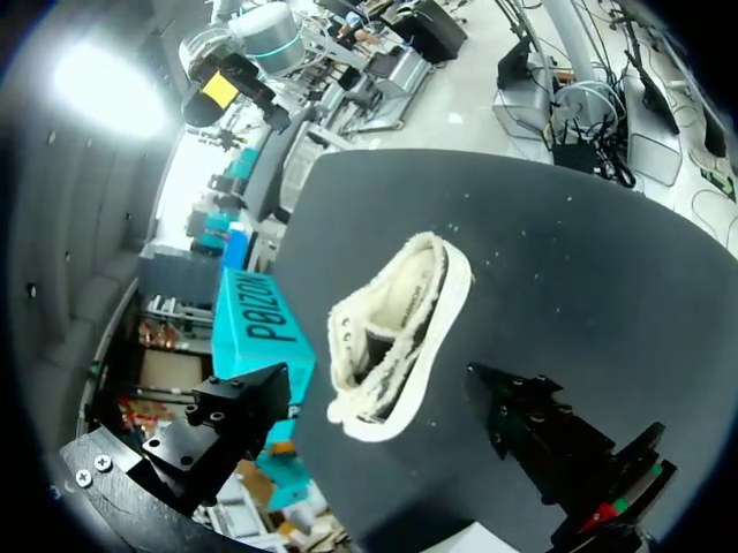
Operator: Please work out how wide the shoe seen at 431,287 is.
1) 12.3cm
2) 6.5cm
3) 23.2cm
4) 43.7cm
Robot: 1) 12.3cm
